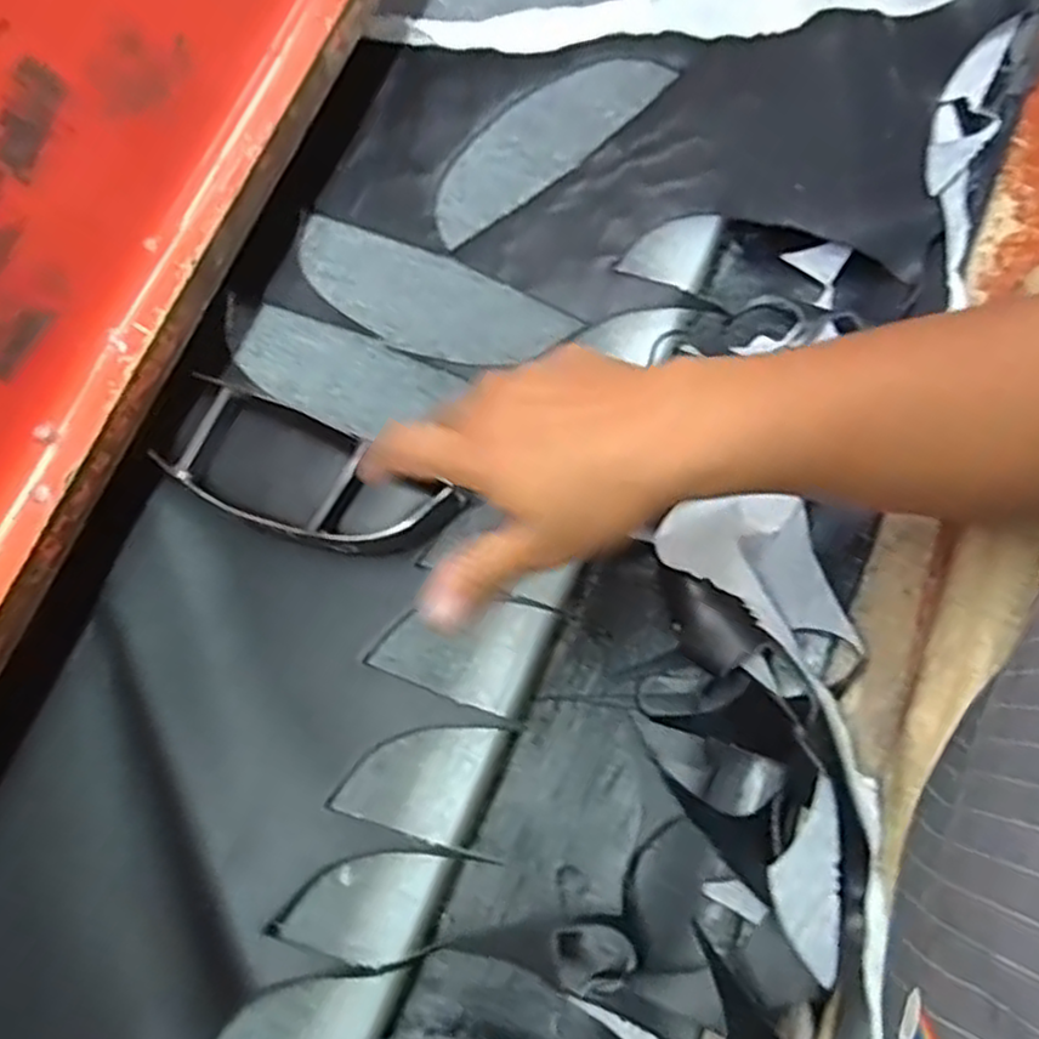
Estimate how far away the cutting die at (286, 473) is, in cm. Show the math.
Opposite edges: (180, 423), (430, 537)
Real size ≈ 14.6 cm
Size in pixels = sqrt((430 - 180)^2 + (537 - 423)^2) = 275 px
Focal length ≈ 860 px
Depth = focal length * real size / size in pixels = 860 * 14.6 / 275 = 45.7 cm
